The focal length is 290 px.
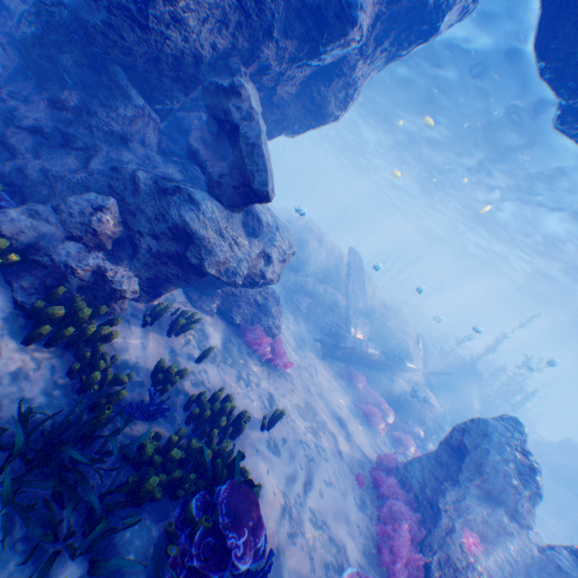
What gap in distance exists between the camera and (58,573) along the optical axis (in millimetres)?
2949

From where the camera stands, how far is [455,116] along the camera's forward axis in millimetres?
15773

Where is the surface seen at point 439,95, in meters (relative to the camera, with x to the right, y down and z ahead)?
(7.92, -10.20, 15.22)

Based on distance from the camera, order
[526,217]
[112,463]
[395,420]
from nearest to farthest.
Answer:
[112,463] → [395,420] → [526,217]

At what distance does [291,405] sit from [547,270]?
27698mm

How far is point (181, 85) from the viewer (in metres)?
6.32

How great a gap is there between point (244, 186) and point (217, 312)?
417cm

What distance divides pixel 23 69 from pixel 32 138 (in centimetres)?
203

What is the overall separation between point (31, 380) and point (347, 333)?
39.9 feet

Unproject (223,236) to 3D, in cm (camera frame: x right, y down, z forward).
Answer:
(-140, -113, 619)

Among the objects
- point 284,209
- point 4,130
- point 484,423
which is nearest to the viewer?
point 4,130

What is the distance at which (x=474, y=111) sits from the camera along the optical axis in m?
14.3

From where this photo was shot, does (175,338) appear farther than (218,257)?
Yes

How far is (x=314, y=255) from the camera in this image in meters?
19.2

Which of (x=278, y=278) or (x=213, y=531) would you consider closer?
(x=213, y=531)

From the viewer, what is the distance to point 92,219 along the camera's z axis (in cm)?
490

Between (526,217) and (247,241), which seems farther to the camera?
(526,217)

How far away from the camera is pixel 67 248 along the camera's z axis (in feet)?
15.0

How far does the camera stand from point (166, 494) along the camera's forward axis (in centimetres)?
424

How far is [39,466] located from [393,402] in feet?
47.2

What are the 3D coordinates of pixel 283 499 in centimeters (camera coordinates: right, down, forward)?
(-11, 396, 543)

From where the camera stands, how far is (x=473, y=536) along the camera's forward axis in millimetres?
5746

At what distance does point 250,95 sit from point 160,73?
76.9 inches
